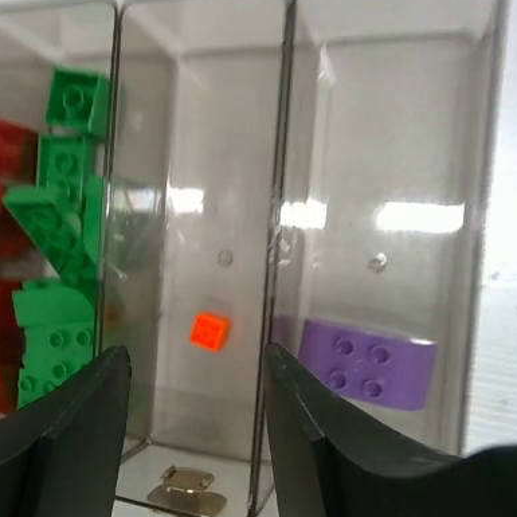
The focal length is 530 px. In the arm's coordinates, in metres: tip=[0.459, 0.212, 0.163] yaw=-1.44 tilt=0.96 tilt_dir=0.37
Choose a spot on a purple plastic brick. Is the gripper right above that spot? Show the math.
Purple plastic brick: pixel (368, 367)
Where the gripper would land: (288, 334)
Error right in the picture ≈ 0.039 m
Error up in the picture ≈ -0.014 m
Picture right, in the arm's axes = (cos(yaw), sin(yaw)) = (cos(-1.44), sin(-1.44)) = (0.130, -0.991)
Picture up, in the arm's axes = (-sin(yaw), cos(yaw)) = (0.991, 0.130)
Move = error right × picture right + error up × picture up = 0.039 × (0.130, -0.991) + (-0.014) × (0.991, 0.130) = (-0.009, -0.040) m
Goal = tip + move = (0.459, 0.212) + (-0.009, -0.040) = (0.450, 0.172) m
Length of the move = √((-0.009)² + (-0.040)²) = 0.041 m
Lined up (within 0.02 m)? 0.041 ≥ 0.02, so no
